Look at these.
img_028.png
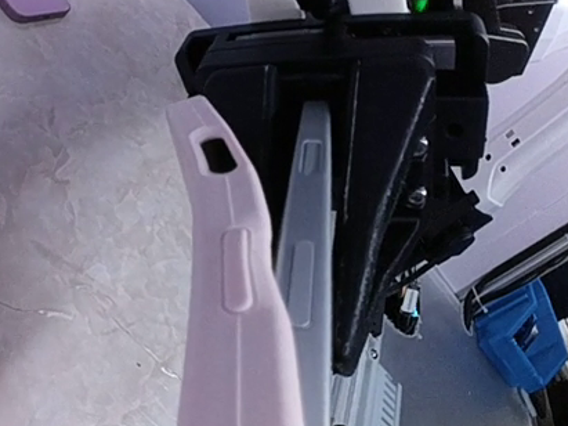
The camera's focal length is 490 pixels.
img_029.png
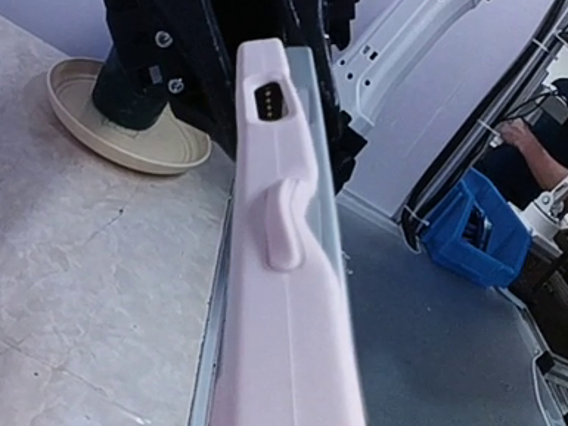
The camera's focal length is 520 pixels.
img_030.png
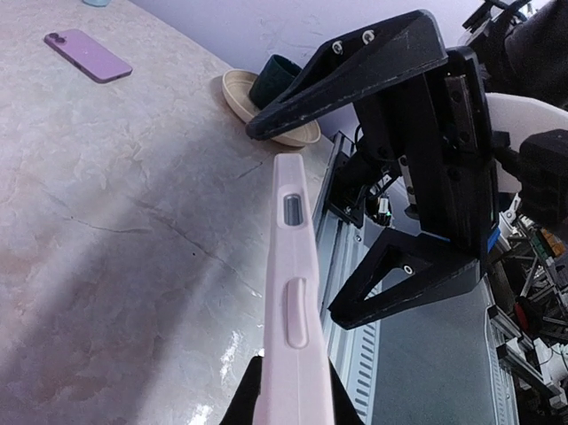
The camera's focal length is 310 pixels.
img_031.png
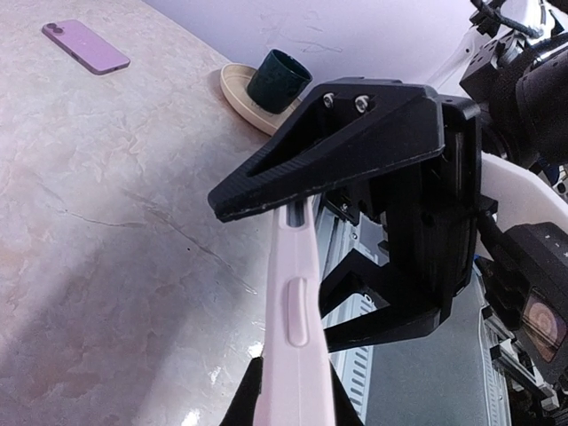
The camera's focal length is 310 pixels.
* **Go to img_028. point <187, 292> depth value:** 31 centimetres
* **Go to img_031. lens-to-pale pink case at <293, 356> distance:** 6 centimetres
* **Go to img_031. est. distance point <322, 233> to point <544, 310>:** 34 centimetres
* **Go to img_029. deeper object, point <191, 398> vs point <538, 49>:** point <538, 49>
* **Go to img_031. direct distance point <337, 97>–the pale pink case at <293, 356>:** 9 centimetres
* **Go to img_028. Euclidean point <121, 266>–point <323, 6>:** 20 centimetres
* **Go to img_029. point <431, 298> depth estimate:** 67 centimetres
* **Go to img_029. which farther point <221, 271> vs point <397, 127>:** point <397, 127>
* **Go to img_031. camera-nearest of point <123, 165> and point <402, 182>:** point <402, 182>
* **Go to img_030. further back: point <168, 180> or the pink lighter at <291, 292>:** point <168, 180>
